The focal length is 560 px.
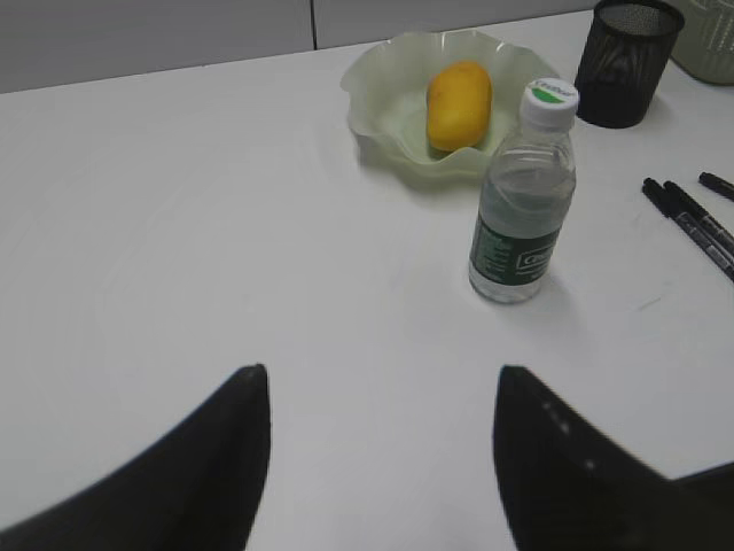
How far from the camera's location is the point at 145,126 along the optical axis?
0.591m

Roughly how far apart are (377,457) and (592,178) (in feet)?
1.089

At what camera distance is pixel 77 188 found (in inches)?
20.80

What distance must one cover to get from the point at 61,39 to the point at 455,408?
56.4 centimetres

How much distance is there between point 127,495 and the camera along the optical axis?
0.237 feet

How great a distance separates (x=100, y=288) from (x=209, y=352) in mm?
115

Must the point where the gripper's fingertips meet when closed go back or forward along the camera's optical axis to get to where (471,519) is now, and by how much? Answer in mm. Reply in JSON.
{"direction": "forward", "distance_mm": 211}

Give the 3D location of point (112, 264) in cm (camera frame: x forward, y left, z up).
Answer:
(46.6, 20.8, -0.8)

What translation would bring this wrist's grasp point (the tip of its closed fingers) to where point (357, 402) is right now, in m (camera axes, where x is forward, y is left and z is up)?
(0.260, 0.009, -0.068)

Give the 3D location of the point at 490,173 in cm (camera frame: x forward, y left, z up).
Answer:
(36.7, -8.0, 5.3)

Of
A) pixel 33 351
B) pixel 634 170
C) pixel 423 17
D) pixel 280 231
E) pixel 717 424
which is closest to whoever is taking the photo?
pixel 717 424

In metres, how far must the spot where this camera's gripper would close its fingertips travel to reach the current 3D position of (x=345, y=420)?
0.264

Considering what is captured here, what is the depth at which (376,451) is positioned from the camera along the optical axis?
1.175 feet

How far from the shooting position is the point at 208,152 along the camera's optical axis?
562 mm

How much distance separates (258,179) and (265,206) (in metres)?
0.038

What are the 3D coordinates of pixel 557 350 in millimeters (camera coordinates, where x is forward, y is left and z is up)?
(406, -137, -68)

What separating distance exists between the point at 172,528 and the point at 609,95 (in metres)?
0.584

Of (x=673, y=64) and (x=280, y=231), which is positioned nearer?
(x=280, y=231)

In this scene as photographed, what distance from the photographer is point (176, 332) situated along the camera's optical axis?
0.421 meters

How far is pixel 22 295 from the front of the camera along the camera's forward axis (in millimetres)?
446

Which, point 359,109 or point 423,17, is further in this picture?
point 423,17

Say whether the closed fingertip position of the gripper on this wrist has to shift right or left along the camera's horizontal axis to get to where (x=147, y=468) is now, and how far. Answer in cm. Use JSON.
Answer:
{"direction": "left", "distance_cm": 3.3}

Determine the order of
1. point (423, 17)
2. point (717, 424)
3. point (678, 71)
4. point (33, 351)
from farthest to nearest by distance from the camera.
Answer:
point (423, 17)
point (678, 71)
point (33, 351)
point (717, 424)

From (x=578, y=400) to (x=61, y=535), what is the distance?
36.9cm

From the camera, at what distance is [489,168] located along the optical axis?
0.371 metres

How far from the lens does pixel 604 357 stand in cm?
40.2

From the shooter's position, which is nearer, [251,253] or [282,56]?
[251,253]
